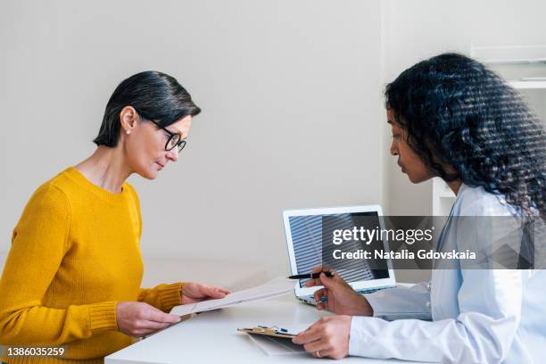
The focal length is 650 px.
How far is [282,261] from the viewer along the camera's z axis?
2816 millimetres

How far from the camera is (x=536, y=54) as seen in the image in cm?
265

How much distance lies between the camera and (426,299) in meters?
1.55

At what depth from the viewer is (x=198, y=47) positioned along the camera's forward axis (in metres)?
2.89

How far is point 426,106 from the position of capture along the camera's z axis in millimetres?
1278

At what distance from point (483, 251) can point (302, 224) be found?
2.50 ft

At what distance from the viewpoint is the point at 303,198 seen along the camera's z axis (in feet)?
9.08

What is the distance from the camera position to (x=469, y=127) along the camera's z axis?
1.25 metres

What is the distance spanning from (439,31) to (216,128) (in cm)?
104

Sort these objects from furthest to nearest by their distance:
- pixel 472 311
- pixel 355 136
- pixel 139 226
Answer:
pixel 355 136 → pixel 139 226 → pixel 472 311

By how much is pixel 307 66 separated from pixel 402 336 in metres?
1.74

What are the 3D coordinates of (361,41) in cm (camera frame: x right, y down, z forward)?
(36, -58, 267)

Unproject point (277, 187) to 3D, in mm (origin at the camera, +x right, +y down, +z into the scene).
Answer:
(17, 25, 2803)

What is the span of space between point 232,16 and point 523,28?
122 cm

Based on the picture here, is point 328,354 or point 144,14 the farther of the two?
point 144,14

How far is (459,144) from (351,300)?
1.62ft

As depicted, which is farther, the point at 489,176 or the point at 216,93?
the point at 216,93

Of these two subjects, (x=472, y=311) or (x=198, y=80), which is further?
(x=198, y=80)

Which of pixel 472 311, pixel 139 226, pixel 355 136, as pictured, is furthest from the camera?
pixel 355 136

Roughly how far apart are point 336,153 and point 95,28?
4.23 feet

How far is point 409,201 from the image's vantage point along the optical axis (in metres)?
2.77

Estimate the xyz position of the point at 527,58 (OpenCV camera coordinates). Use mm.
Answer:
(1036, -503, 2641)

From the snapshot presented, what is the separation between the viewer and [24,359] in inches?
58.6
